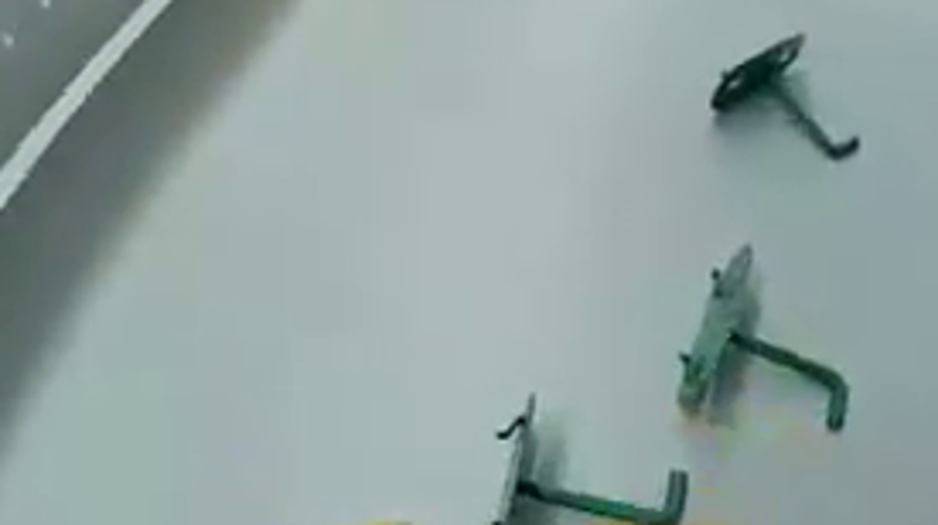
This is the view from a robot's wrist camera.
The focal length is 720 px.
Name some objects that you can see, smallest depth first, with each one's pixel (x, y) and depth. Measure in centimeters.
1. green metal hook: [728, 318], 17.0 cm
2. green metal hook: [765, 73], 23.2 cm

